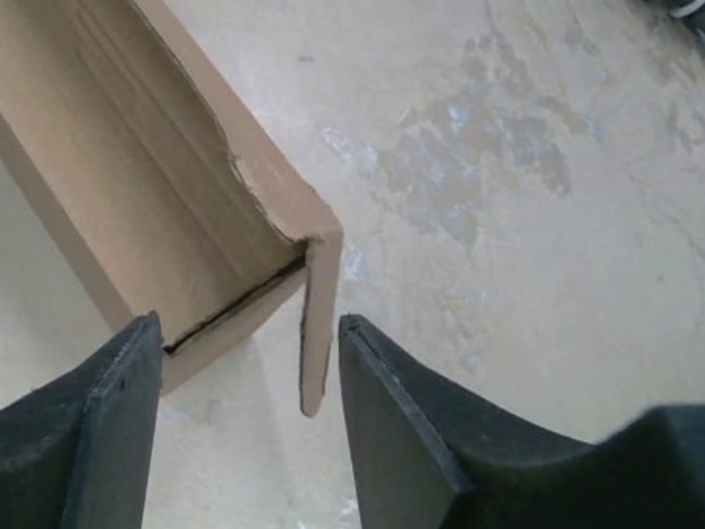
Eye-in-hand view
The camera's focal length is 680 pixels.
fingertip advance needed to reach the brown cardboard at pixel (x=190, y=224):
4.4 centimetres
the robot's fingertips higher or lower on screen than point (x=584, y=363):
higher
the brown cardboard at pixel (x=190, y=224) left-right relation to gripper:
left
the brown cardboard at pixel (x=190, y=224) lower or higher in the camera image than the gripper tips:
higher
